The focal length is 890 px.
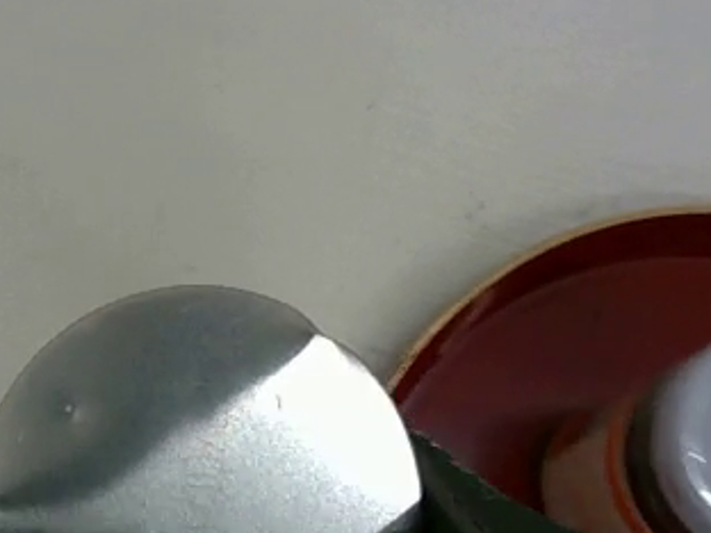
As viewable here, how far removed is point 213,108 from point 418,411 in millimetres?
141

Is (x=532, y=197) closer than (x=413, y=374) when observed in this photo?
No

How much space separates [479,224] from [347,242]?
5.2 centimetres

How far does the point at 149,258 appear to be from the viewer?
0.324 meters

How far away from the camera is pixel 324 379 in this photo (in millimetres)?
117

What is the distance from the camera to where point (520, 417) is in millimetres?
323

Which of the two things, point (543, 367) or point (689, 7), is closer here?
point (543, 367)

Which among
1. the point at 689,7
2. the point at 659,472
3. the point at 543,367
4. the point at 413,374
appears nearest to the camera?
the point at 659,472

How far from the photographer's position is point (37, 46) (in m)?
0.347

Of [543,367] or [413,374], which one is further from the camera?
[543,367]

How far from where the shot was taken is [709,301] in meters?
0.353

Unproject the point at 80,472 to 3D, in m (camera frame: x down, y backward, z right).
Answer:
(0.026, -0.106, -0.034)

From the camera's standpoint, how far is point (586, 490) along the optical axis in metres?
0.277

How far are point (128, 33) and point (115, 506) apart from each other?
0.937ft

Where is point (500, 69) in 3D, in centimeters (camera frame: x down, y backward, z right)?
(-7.8, -37.7, 5.7)

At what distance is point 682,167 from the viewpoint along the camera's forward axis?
1.231 ft

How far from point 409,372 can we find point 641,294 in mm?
103

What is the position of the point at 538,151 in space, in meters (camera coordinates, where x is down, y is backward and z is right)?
(-0.044, -0.367, 0.071)

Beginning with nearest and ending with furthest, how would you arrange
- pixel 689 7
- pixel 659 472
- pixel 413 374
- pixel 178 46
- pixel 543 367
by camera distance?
pixel 659 472, pixel 413 374, pixel 543 367, pixel 178 46, pixel 689 7

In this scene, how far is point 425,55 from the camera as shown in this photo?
0.374 m

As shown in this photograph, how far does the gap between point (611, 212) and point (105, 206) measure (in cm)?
19.4

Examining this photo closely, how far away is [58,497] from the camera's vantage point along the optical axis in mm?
104

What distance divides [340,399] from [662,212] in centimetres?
24.4
